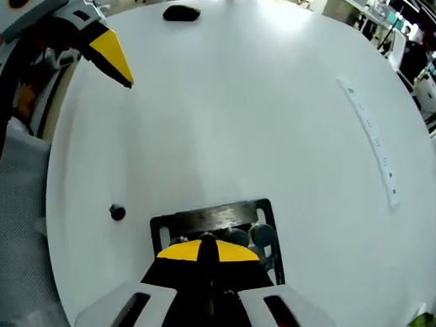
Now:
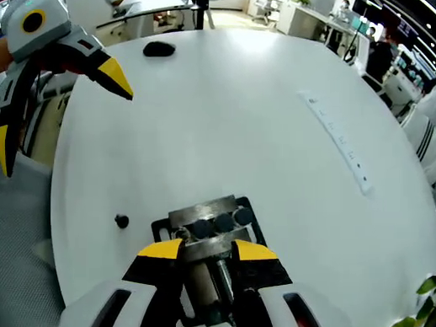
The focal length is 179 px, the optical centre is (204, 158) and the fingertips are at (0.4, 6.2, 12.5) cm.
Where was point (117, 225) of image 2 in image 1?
[112, 217]
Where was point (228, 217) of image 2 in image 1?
[244, 234]
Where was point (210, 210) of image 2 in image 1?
[222, 218]
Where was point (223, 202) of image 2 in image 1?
[240, 209]
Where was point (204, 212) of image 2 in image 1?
[215, 221]
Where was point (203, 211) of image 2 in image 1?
[213, 218]
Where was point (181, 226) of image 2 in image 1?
[184, 234]
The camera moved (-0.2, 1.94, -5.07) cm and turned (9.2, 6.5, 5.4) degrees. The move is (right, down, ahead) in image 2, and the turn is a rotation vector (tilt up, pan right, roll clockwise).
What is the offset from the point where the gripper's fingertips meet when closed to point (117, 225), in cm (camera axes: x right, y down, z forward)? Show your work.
Match in image 1: (112, 217)
Lens distortion: noticeable, but triangulation still works here
With the camera's turn undone = (112, 217) rotated by (-9.2, -6.5, -5.4) degrees = (85, 268)
Shift in y = 268 - 225 = 43 px
Pixels from centre = 268 - 158 = 110 px
Depth = (focal length · move down - pixels from centre · move ahead) / shift = (179 · 1.94 - 110 · (-5.07)) / 43 = (347.26 - (-557.7)) / 43 = 904.96 / 43 = 21.0 cm
Right of the camera ≈ -11.7 cm
Down from the camera ≈ 9.1 cm
Offset = (right, down, depth) - fingertips = (-11.7, 9.1, 21.0) - (0.4, 6.2, 12.5) = (-12.1, 2.9, 8.5) cm
Between the fingers? no
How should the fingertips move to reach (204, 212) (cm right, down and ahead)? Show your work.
Match in image 1: (215, 221)
Lens distortion: small
With the camera's turn undone = (215, 221) rotated by (-9.2, -6.5, -5.4) degrees = (202, 255)
Shift in y = 255 - 212 = 43 px
Pixels from centre = 255 - 158 = 97 px
Depth = (focal length · move down - pixels from centre · move ahead) / shift = (179 · 1.94 - 97 · (-5.07)) / 43 = (347.26 - (-491.79)) / 43 = 839.05 / 43 = 19.5 cm
Right of the camera ≈ 0.1 cm
Down from the camera ≈ 6.1 cm
Offset = (right, down, depth) - fingertips = (0.1, 6.1, 19.5) - (0.4, 6.2, 12.5) = (-0.3, -0.1, 7.0) cm
Between the fingers? no
